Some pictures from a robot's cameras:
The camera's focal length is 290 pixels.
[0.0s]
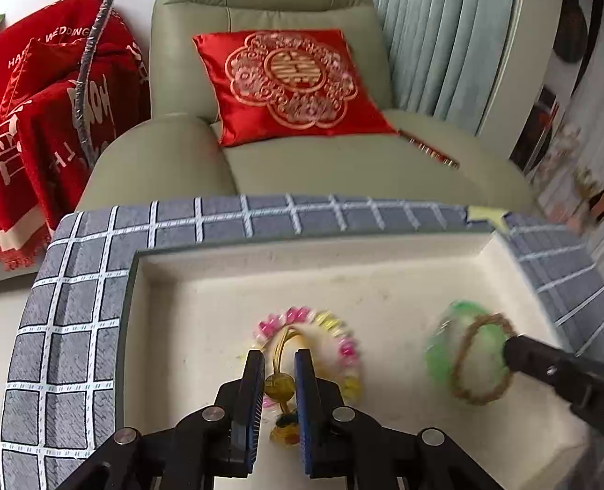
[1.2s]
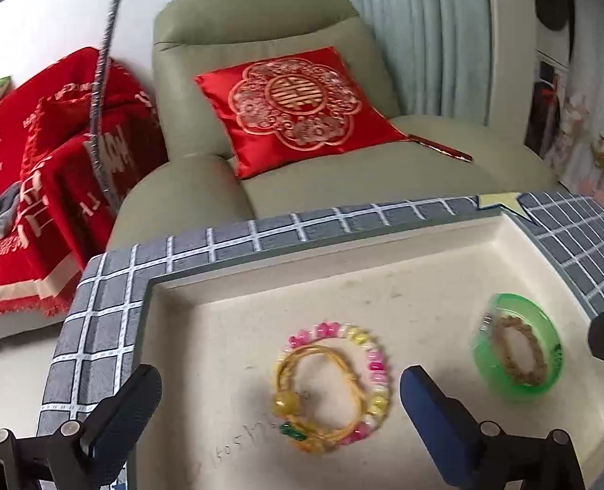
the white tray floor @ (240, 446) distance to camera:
11.7 cm
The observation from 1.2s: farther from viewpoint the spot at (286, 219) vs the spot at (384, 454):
The spot at (286, 219)
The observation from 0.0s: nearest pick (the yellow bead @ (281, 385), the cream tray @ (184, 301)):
The yellow bead
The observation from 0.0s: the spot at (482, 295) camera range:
21.0 cm
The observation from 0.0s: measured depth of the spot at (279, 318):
16.8 cm
